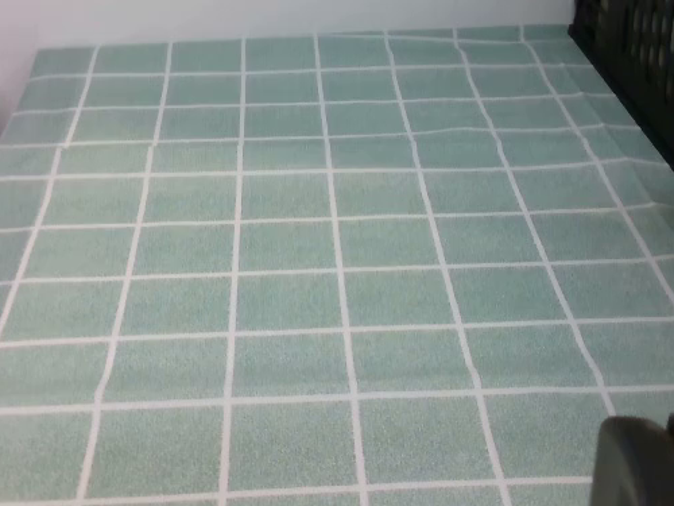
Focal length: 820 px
Q1. Pixel <578, 391> — depth?
Options: 21in | 13in
A1. 13in

Q2. How long would a straight line from pixel <578, 391> to pixel <120, 42> be?
Options: 8in | 16in
A2. 16in

Q3. What's the depth to pixel <558, 27>?
Options: 13in | 23in
A3. 23in

Q4. In terms of distance from the camera, does pixel <667, 315> exceed pixel <348, 60>?
Options: Yes | No
A4. No

Q5. Quick one: depth of pixel <120, 42>?
Options: 23in | 34in
A5. 23in

